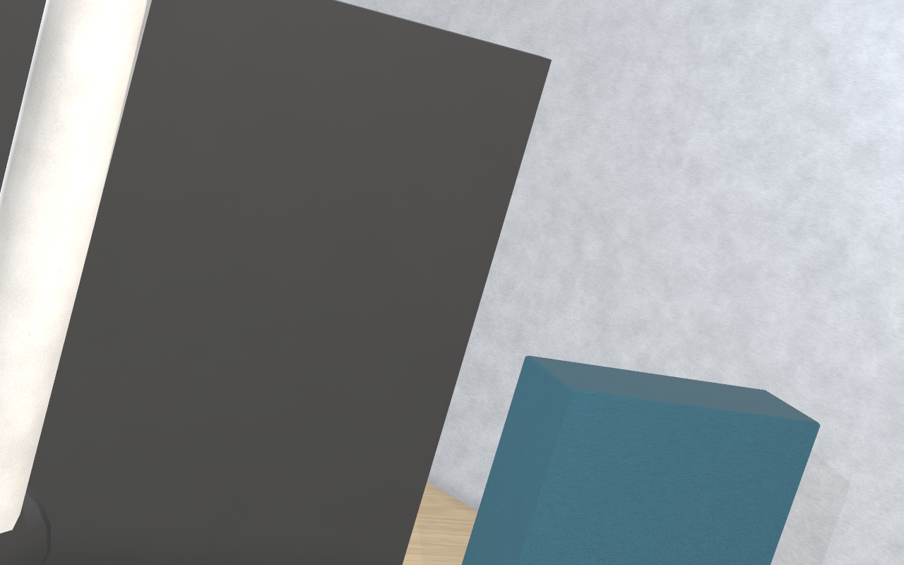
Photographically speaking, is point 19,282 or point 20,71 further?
point 20,71

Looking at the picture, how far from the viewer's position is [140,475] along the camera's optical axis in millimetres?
1026

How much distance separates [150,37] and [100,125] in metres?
0.38

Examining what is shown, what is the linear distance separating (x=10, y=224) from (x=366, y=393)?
0.54 meters

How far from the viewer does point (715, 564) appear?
8.581ft

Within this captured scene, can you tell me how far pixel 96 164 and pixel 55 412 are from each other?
1.490 ft

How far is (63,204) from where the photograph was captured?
0.57 metres

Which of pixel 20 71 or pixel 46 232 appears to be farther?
pixel 20 71

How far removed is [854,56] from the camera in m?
2.82

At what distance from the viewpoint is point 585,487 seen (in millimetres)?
2420

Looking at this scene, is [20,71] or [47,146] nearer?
[47,146]

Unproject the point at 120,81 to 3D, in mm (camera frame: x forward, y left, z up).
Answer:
(568, 139, 84)

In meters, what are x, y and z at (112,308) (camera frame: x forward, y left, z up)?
(0.976, 0.245, -0.019)

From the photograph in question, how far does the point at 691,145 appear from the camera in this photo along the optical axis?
3.05 meters

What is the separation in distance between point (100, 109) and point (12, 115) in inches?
14.70

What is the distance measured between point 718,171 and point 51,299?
2.56 m

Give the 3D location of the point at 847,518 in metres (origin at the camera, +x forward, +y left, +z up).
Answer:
(2.819, -0.824, -0.491)

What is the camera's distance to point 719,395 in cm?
260.2

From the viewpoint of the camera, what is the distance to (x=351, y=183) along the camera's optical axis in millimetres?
1025

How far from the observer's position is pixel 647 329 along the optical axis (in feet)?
10.23

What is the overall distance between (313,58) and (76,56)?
437mm
